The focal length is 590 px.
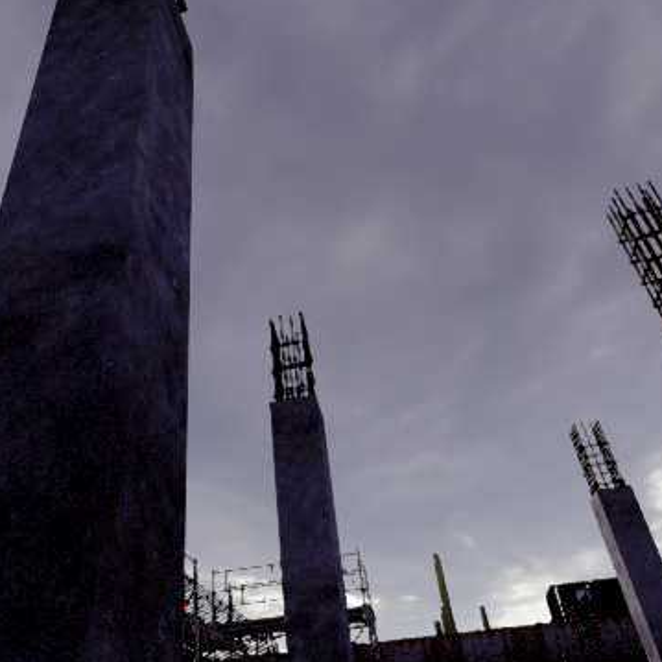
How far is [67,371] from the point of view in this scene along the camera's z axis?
5.91 feet

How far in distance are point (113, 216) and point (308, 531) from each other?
503cm

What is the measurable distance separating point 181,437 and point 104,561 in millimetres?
814

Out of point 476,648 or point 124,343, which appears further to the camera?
point 476,648

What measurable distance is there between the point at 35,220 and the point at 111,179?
339mm

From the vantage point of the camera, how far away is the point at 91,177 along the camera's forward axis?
2.41 metres

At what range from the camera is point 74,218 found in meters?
2.27

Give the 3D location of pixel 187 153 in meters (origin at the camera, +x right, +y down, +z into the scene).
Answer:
(-0.80, -0.95, 3.31)

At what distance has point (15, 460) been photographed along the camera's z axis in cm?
163

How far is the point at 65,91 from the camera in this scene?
2.87 meters

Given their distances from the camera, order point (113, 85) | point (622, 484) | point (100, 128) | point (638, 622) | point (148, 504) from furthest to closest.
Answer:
point (622, 484) → point (638, 622) → point (113, 85) → point (100, 128) → point (148, 504)

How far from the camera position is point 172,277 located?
256 centimetres

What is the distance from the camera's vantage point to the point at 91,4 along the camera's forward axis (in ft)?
11.1

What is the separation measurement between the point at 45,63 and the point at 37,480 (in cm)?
242

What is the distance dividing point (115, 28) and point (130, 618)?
2912 millimetres

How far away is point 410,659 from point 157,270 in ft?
105

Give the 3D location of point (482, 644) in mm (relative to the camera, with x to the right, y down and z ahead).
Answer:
(7620, 15935, 29019)

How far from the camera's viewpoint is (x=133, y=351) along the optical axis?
1945 millimetres

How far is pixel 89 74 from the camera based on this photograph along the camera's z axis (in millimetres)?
2920

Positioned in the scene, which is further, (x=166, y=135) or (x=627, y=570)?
(x=627, y=570)

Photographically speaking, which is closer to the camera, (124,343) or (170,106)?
(124,343)

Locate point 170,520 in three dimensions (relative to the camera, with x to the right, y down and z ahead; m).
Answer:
(-0.56, 0.66, 1.93)

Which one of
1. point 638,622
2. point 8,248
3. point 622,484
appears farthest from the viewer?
point 622,484
